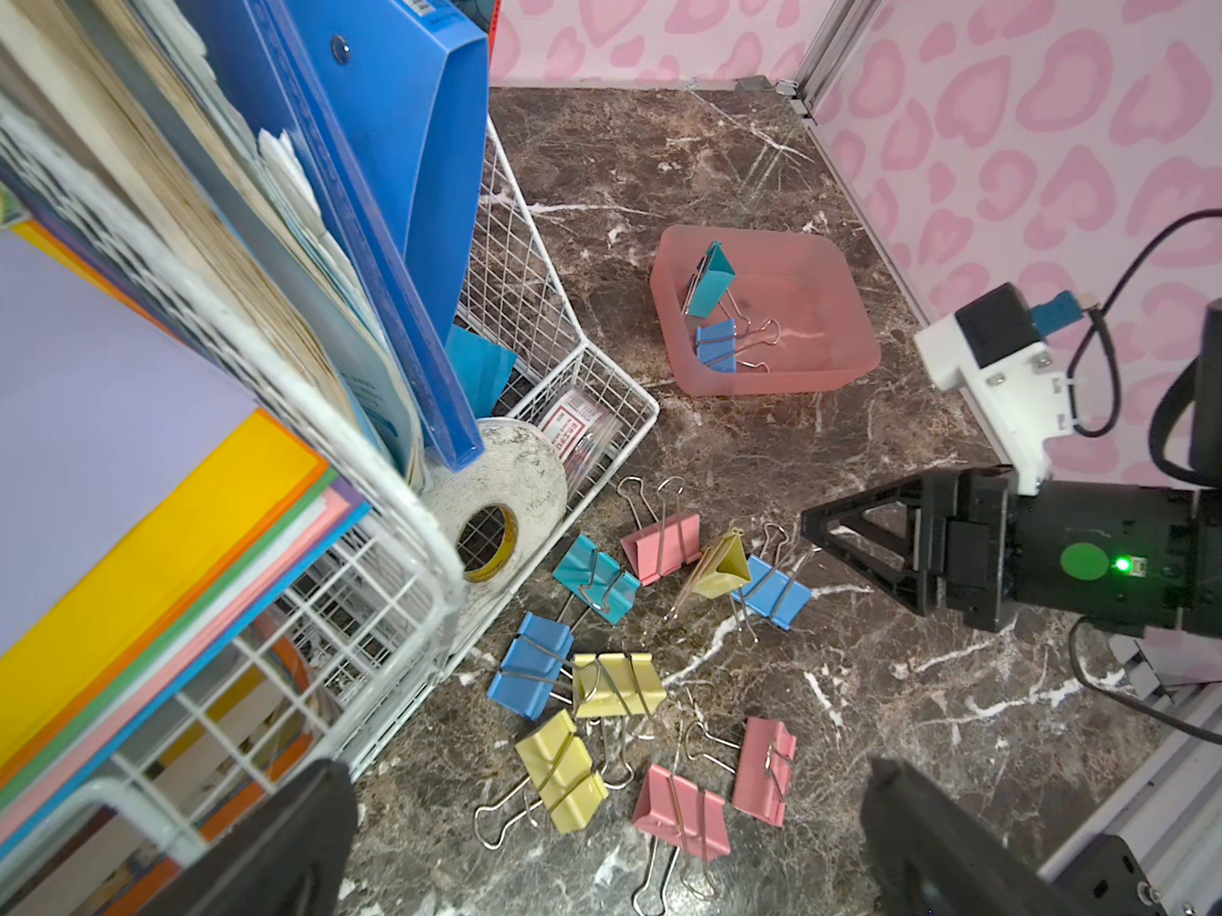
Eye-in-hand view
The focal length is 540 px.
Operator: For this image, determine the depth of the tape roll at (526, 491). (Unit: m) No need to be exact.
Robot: 0.29 m or so.
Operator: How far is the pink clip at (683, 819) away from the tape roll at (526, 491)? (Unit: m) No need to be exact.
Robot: Roughly 0.19 m in a straight line.
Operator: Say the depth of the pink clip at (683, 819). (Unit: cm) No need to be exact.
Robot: I'd estimate 30 cm.
